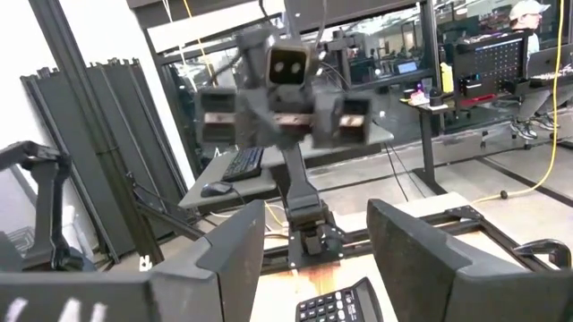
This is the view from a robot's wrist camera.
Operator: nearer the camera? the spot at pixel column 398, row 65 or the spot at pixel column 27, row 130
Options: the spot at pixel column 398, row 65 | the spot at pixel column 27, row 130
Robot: the spot at pixel column 27, row 130
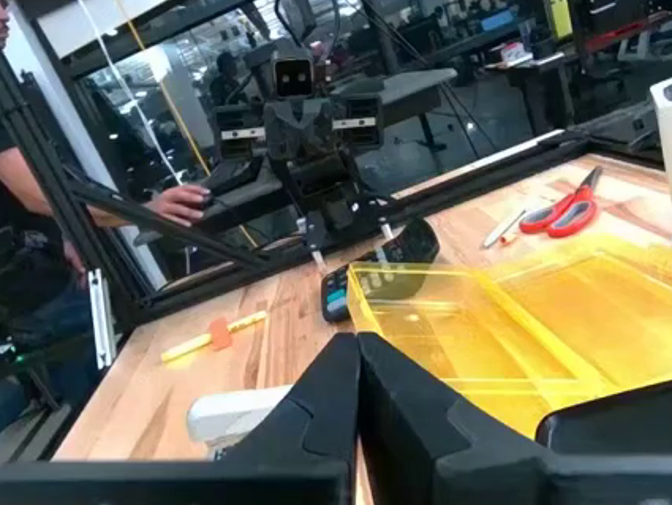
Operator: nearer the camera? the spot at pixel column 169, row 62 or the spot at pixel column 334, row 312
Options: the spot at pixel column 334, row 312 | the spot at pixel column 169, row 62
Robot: the spot at pixel column 334, row 312
